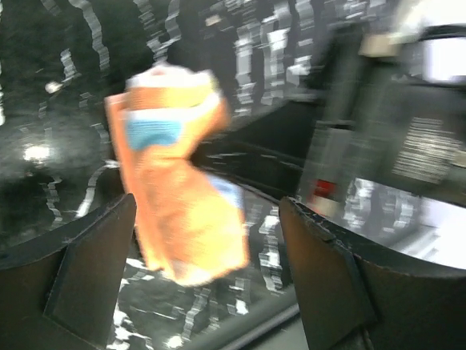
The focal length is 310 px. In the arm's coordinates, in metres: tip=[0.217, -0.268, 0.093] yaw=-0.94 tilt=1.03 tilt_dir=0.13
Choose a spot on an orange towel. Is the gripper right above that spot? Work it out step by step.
Orange towel: at (190, 231)
Spot straight below the gripper: (158, 197)
Error right in the image ≈ 0.017 m
Error up in the image ≈ -0.020 m
Image right, in the arm's axes = (cos(yaw), sin(yaw)) = (cos(-0.94), sin(-0.94)) = (0.590, -0.808)
Image up, in the arm's axes = (-sin(yaw), cos(yaw)) = (0.808, 0.590)
Move = error right × image right + error up × image up = 0.017 × (0.590, -0.808) + (-0.020) × (0.808, 0.590) = (-0.006, -0.026) m
New position = tip + move = (0.217, -0.268) + (-0.006, -0.026) = (0.211, -0.294) m
Distance to move = √((-0.006)² + (-0.026)²) = 0.027 m
Lined up (within 0.02 m)? 0.027 ≥ 0.02, so no
